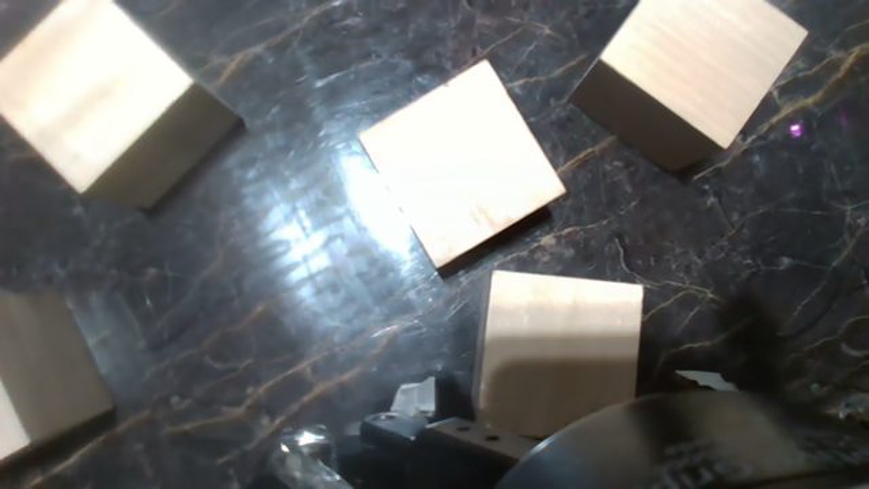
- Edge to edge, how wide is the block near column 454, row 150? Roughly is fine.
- Close to 6 centimetres.
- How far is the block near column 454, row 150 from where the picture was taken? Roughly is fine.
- Maybe 24 centimetres.
